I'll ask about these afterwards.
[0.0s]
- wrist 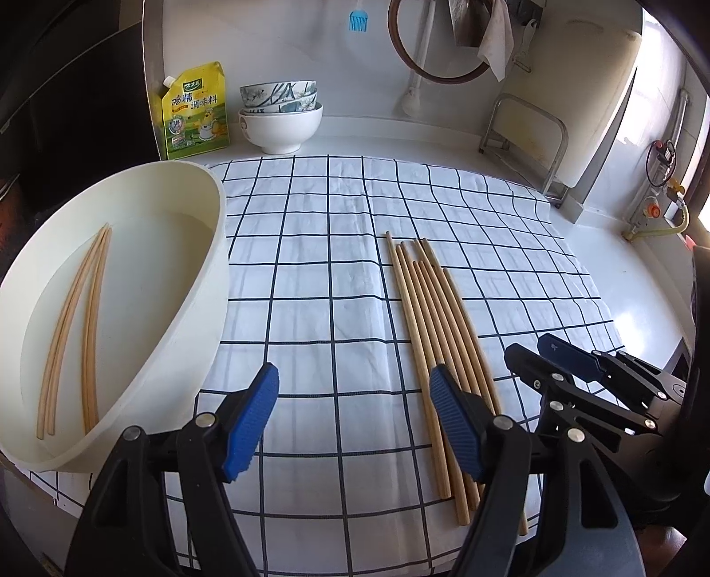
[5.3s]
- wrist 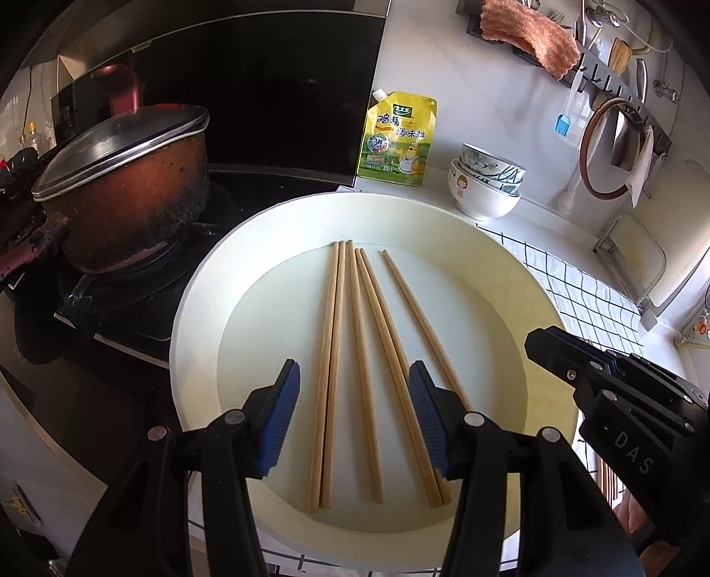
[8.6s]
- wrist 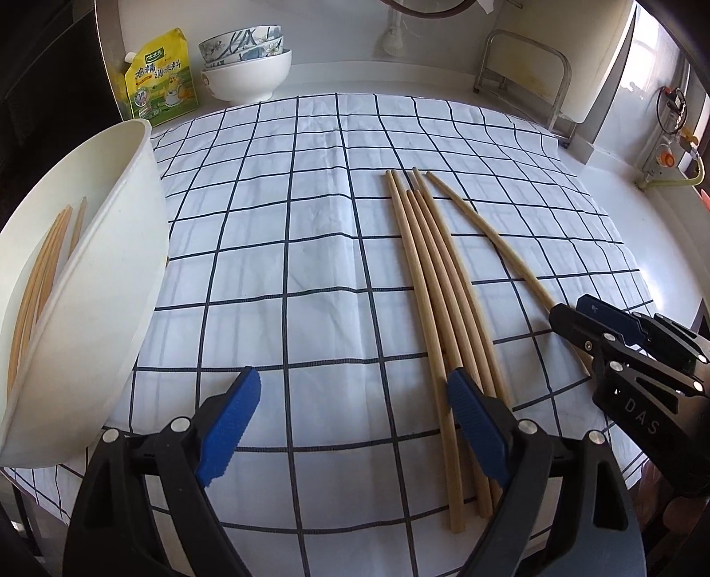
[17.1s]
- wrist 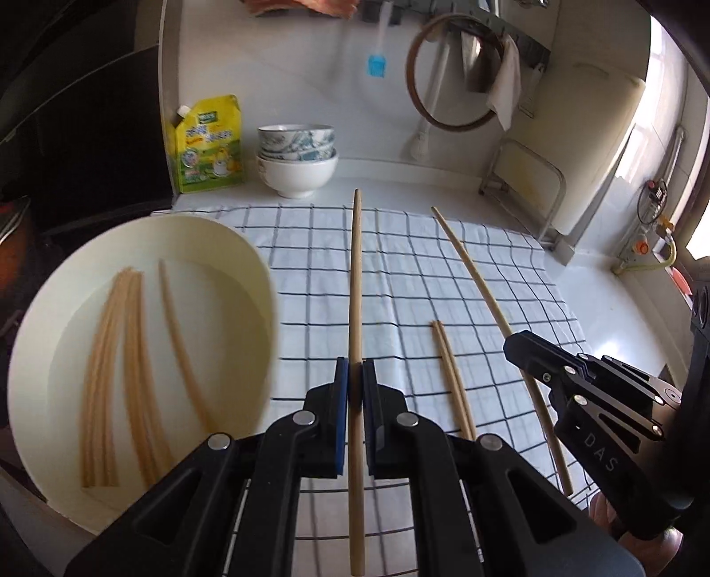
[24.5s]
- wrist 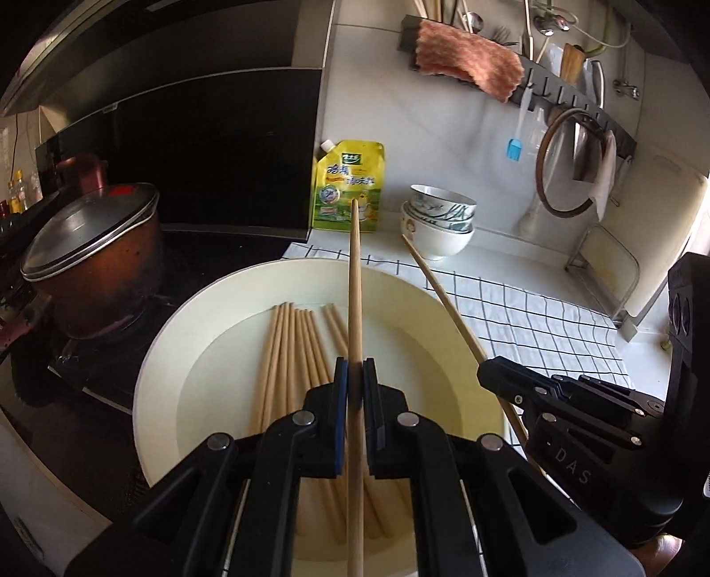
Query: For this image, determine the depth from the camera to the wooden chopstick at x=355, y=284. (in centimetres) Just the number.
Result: 15.5
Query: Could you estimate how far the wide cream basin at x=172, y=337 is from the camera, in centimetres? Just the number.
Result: 19.4
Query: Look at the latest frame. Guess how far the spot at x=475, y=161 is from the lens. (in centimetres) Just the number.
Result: 44.6
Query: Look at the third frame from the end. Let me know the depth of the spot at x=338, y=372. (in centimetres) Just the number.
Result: 12.2
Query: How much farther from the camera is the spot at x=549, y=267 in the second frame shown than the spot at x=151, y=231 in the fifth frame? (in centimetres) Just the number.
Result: 15.9
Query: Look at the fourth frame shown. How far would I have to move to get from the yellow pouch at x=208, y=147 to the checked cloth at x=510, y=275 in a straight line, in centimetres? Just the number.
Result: 55.4
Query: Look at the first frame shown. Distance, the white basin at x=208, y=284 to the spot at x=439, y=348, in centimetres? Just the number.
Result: 15.8
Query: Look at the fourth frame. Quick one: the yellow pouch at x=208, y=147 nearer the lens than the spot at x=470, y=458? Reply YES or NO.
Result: NO.
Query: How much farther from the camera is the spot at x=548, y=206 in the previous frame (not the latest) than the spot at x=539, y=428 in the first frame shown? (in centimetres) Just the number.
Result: 31.1
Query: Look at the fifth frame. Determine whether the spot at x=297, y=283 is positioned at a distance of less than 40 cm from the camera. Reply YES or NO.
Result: YES.
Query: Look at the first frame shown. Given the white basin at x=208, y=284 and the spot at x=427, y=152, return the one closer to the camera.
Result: white basin at x=208, y=284
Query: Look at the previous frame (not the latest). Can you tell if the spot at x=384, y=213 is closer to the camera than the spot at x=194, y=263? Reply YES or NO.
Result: NO.
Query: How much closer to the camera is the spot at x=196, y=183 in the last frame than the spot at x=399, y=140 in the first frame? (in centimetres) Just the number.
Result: 7.1
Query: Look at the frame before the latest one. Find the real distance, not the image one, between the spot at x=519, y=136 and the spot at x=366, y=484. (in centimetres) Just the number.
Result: 64.9
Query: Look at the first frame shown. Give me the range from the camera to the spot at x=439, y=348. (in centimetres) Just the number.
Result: 19.1
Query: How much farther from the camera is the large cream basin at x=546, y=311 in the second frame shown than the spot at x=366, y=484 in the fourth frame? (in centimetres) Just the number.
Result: 3.0
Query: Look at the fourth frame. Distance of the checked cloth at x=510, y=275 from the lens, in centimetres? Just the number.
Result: 37.1
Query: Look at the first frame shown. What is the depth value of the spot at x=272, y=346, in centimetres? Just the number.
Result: 18.2
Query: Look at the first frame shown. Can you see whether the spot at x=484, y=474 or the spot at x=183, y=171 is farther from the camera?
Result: spot at x=183, y=171
